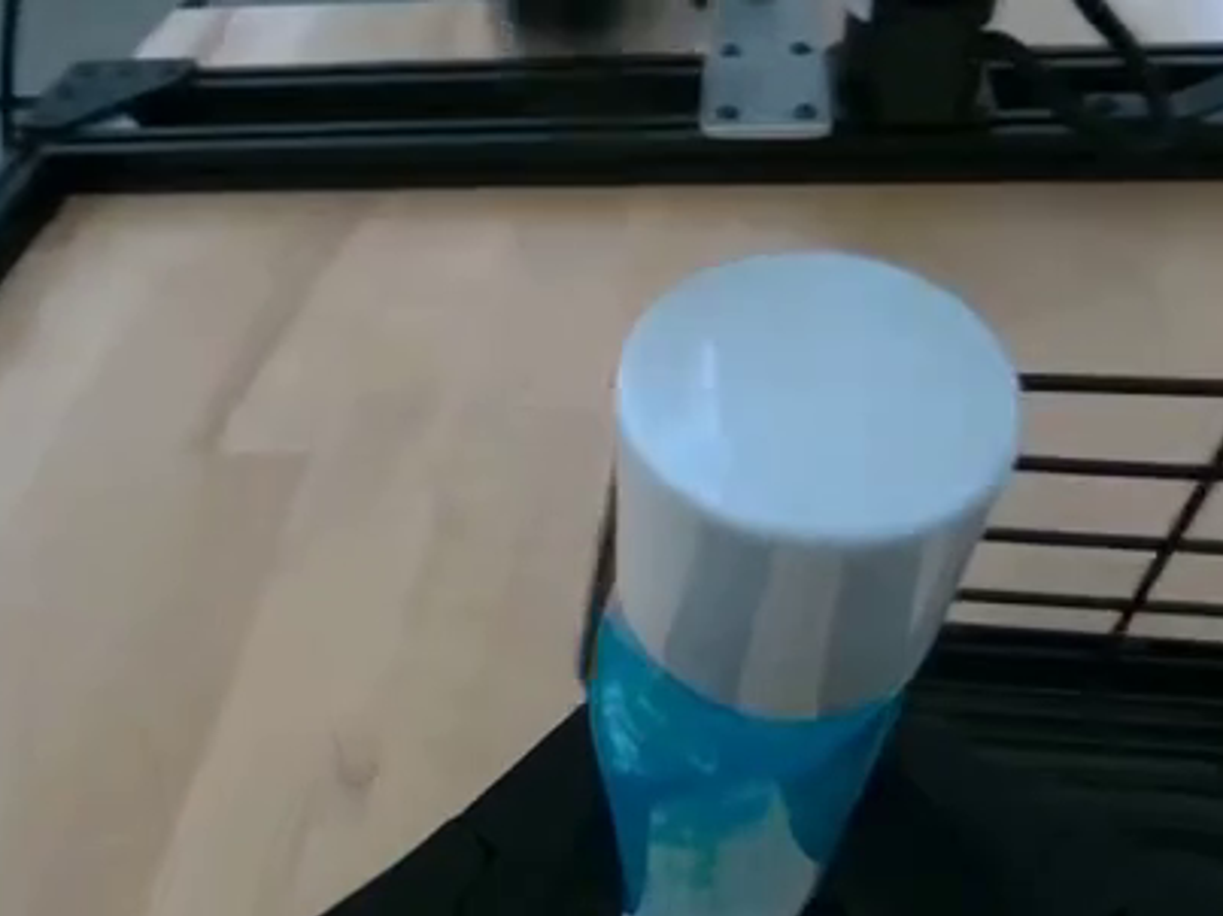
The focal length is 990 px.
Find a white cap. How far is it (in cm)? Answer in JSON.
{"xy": [814, 383], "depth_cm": 5.6}
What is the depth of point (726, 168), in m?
0.396
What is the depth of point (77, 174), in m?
0.421
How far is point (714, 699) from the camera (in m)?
0.065
